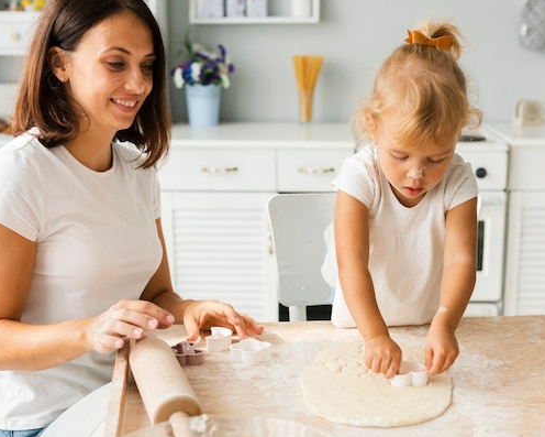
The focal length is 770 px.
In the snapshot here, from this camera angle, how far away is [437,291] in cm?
151

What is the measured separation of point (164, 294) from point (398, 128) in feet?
1.84

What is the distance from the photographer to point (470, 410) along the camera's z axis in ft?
3.29

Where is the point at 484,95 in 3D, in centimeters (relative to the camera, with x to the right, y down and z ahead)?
(91, -53, 336)

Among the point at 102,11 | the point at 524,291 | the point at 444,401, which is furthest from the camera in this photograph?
the point at 524,291

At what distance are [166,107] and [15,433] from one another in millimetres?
665

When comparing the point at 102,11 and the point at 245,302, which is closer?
the point at 102,11

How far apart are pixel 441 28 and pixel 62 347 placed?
890mm

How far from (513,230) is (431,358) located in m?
1.86

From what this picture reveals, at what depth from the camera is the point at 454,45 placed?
4.75ft

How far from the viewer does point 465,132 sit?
114 inches

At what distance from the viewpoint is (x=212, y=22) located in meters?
3.24

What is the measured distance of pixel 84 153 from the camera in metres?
1.36

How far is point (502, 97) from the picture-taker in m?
3.34

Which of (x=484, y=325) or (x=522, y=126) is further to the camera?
(x=522, y=126)

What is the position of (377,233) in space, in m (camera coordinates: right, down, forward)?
(0.20, 0.03, 1.47)

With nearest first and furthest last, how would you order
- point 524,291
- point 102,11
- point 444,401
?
point 444,401 → point 102,11 → point 524,291

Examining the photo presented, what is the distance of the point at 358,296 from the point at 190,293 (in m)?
1.75

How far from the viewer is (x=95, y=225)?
4.34 feet

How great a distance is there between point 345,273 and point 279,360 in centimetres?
25

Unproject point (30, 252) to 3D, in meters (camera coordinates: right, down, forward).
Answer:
(-0.39, 0.05, 1.23)

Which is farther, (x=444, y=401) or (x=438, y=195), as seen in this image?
(x=438, y=195)

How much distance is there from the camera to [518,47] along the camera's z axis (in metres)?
3.31
